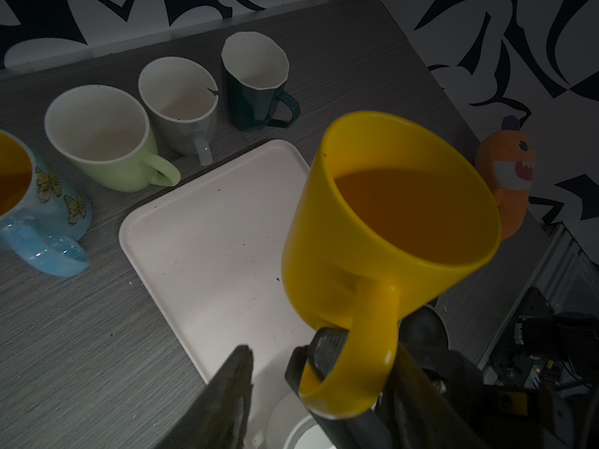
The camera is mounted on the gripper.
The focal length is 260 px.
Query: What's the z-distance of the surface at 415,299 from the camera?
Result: 9 centimetres
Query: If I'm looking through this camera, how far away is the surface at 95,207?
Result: 34 centimetres
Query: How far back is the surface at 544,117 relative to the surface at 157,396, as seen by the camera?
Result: 21 centimetres
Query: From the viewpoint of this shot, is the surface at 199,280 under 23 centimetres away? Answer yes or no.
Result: no
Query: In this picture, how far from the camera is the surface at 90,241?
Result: 33 centimetres
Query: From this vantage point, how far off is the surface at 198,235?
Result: 36 centimetres
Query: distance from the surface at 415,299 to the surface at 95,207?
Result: 39 centimetres
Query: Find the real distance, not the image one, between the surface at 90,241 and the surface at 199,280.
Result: 13 centimetres
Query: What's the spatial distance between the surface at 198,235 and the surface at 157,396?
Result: 18 centimetres
